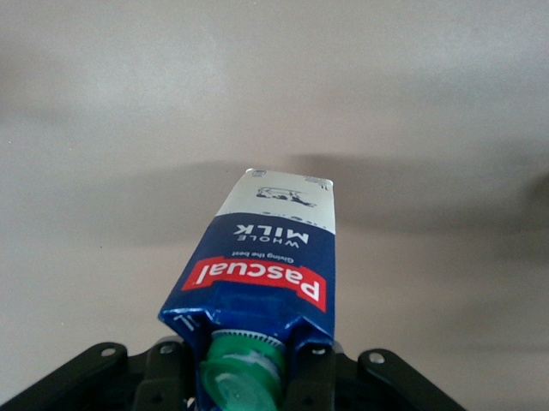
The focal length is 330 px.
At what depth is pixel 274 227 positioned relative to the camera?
6.24 inches

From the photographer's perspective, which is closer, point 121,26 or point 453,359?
point 121,26

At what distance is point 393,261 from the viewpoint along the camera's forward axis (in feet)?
1.356

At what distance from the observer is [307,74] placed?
0.343 meters

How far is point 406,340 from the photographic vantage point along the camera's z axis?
45.5 centimetres

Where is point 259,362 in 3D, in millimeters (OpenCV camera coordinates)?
(-6, 50, 108)

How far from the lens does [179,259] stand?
1.416 ft

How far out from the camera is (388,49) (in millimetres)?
330

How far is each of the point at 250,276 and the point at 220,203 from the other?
28.3cm

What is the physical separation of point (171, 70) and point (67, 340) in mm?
425

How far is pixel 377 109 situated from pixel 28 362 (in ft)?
2.051

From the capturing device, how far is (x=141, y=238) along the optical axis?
42.4cm

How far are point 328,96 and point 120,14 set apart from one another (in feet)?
0.744

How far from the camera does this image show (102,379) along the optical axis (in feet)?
0.331

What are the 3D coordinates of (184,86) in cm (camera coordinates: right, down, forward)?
(-9.9, -13.1, 35.5)

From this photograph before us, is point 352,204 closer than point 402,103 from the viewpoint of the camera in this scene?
No

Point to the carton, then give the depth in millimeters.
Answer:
[267, 258], 136 millimeters

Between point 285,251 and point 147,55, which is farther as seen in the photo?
point 147,55
